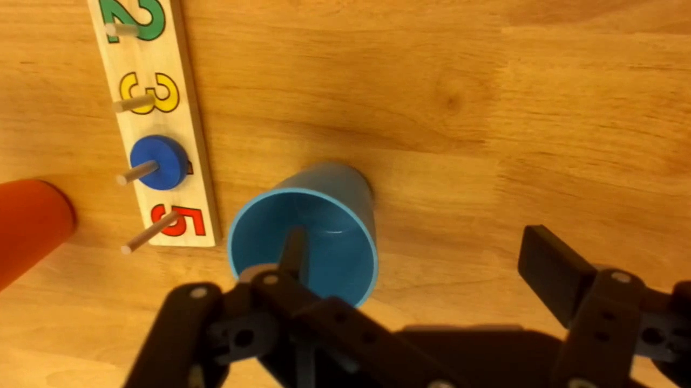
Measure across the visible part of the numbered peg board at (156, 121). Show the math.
Real size ≈ 5.7 cm
Edges: (119, 129), (199, 114)
Size in pixels = √((199 − 119)² + (129 − 114)²) = 81 px
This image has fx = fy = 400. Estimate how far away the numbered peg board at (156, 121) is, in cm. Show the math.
Depth = focal length × real size / size in pixels = 400 × 5.7 / 81 = 28.1 cm
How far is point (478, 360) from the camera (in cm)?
8.5
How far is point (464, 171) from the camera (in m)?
0.250
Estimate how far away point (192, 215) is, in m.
0.286
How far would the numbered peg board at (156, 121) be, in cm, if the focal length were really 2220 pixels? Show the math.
Depth = focal length × real size / size in pixels = 2220 × 5.7 / 81 = 156.2 cm
